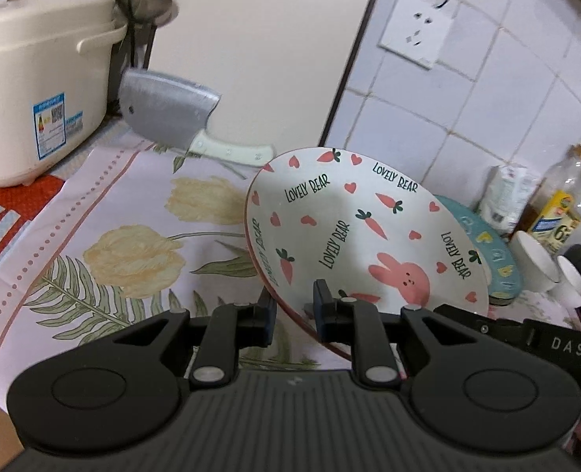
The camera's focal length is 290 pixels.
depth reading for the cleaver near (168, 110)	35.5 centimetres
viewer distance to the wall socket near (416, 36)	31.2 centimetres
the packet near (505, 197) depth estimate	42.0 centimetres
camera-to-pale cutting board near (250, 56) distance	32.4 centimetres
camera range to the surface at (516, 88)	33.1 centimetres
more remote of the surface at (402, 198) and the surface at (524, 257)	the surface at (524, 257)
